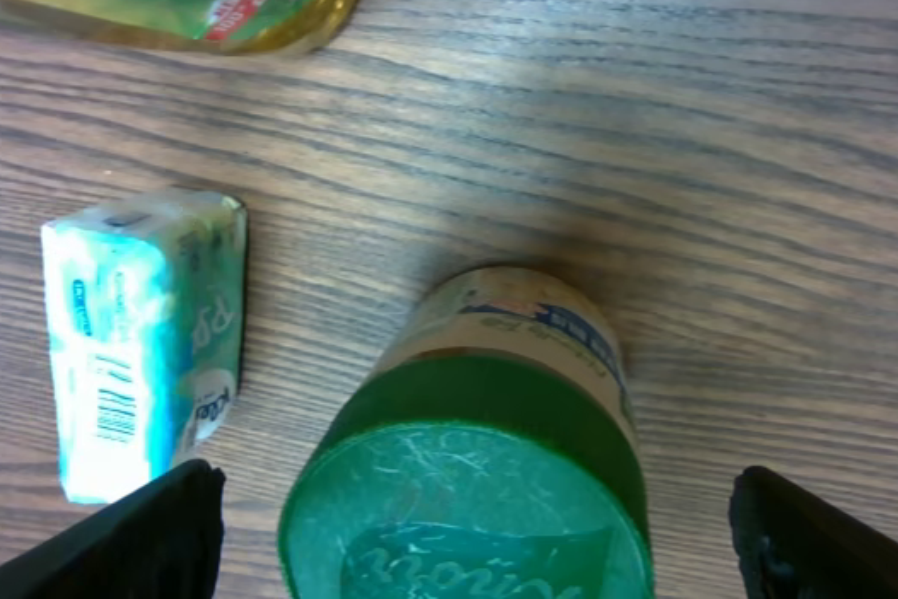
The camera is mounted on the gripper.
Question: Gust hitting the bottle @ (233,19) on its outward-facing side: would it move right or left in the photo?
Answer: Right

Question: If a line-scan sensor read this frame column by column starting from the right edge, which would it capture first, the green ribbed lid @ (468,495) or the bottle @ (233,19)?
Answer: The green ribbed lid

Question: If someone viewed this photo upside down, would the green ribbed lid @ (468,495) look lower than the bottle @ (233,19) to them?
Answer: No

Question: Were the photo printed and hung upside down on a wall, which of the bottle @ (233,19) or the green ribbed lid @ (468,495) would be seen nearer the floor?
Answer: The bottle

